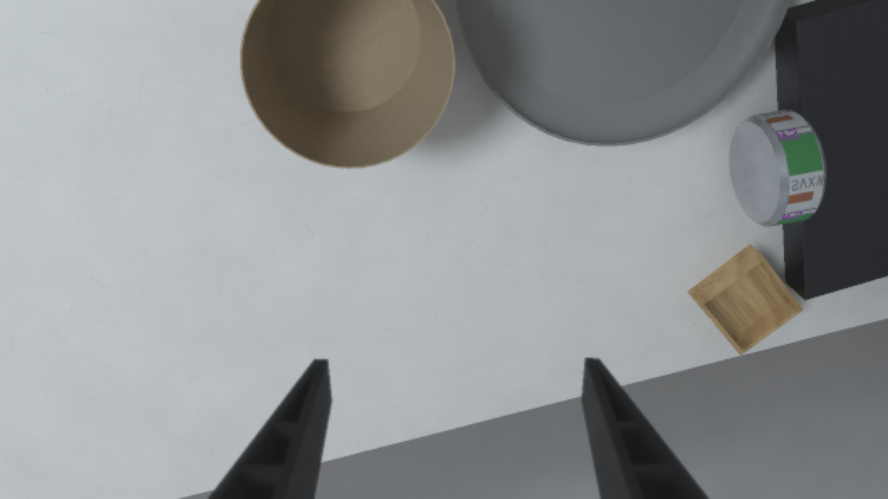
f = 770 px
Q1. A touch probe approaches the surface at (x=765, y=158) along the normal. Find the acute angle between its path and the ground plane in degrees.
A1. 0 degrees

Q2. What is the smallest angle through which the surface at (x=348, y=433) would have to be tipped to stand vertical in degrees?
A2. 90 degrees

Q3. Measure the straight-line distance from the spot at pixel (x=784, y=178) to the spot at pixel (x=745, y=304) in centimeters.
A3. 17.6 centimeters

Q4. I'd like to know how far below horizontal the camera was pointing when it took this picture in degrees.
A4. 62 degrees

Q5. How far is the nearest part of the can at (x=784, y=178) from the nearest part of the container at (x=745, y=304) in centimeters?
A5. 4.7 centimeters

